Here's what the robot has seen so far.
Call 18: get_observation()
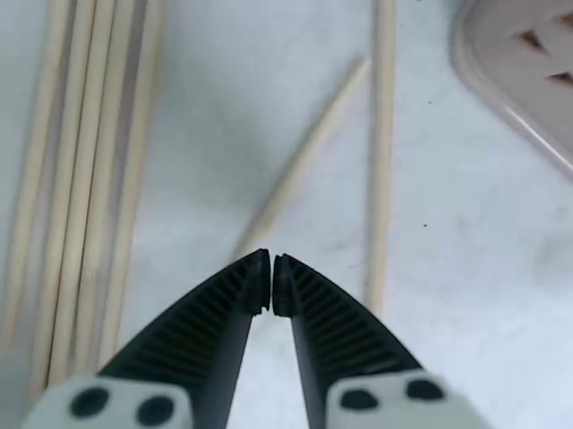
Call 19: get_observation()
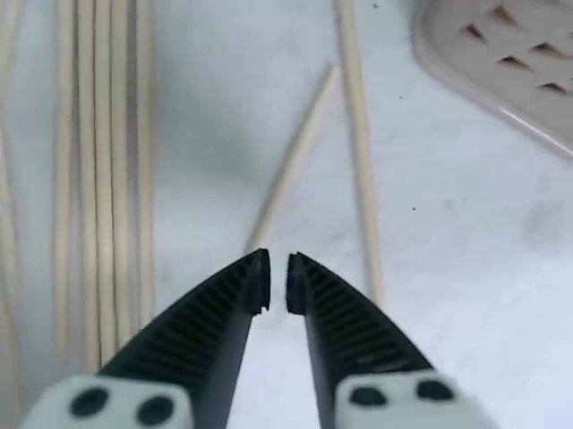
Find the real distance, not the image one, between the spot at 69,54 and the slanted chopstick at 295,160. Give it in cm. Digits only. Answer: 9.5
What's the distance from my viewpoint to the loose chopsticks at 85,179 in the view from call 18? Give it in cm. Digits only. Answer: 14.1
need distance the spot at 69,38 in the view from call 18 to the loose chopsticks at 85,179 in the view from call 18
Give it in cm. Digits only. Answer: 4.8
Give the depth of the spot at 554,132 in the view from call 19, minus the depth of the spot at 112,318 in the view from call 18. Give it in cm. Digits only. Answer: 2.2
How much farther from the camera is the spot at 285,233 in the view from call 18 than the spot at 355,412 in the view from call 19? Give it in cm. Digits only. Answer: 8.2
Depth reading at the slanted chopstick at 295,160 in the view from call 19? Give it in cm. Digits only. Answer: 16.4
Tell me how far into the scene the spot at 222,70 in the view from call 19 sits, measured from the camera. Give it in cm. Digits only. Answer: 15.9
